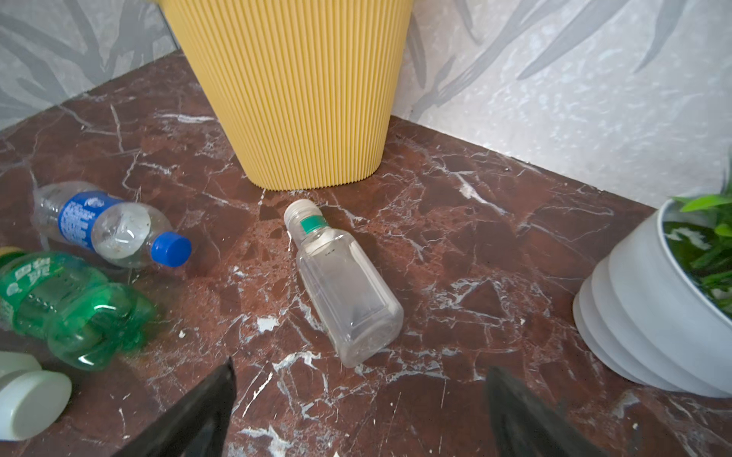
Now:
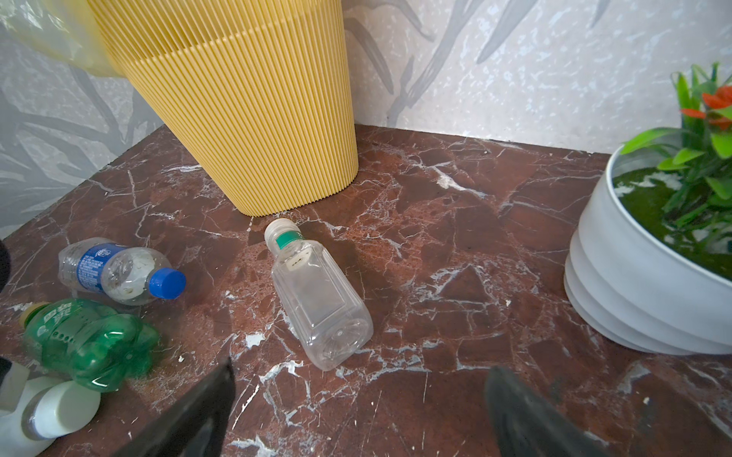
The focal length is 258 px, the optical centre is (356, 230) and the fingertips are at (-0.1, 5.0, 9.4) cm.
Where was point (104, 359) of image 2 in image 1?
[93, 336]
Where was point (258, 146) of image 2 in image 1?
[294, 116]
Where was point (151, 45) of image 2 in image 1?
out of view
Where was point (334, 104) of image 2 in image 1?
[382, 90]
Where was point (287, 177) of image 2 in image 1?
[314, 155]
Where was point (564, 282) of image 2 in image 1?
[574, 308]
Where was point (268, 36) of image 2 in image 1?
[338, 1]
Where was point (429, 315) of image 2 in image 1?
[448, 323]
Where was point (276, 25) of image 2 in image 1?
out of view
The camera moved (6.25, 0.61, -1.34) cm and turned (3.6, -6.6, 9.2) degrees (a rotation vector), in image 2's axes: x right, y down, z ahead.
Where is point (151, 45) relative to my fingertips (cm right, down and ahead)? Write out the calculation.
Match in image 1: out of view, so can't triangulate
Estimated depth ≈ 20.2 cm
Right of the camera ≈ -16.1 cm
Down from the camera ≈ -13.6 cm
Offset = (right, down, depth) − fingertips = (-16.1, -13.6, 20.2) − (-0.1, 5.0, 9.4) = (-16.0, -18.6, 10.8) cm
Between the fingers? no
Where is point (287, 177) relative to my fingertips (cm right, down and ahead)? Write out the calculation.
Match in image 1: (314, 155)
Lens distortion: small
Without the rotation = (314, 155) rotated by (-3.6, 6.6, -9.2) degrees = (335, 178)
Shift in x = 335 − 287 = 48 px
Pixels from centre = 335 − 356 = -21 px
Depth = (focal length × move right − pixels from centre × move ahead) ÷ shift = (258 × 6.25 − (-21) × (-1.34)) ÷ 48 = (1612.5 − 28.14) ÷ 48 = 1584.36 ÷ 48 = 33.0 cm
Right of the camera ≈ -8.8 cm
Down from the camera ≈ -6.3 cm
Offset = (right, down, depth) − fingertips = (-8.8, -6.3, 33.0) − (-0.1, 5.0, 9.4) = (-8.7, -11.3, 23.6) cm
Between the fingers? no
